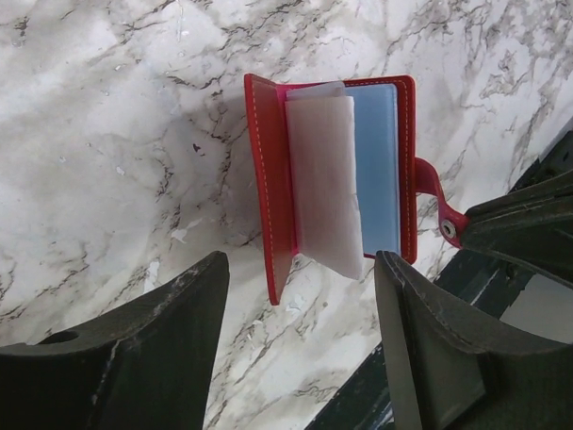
How far left/right must the TCP travel to sit in line with the card holder seen at column 265, row 92?
Left: 0.7 inches.
How much more must the gripper move forward for its fingers to be level with the card holder seen at column 265, row 92?
Approximately 2.9 inches.
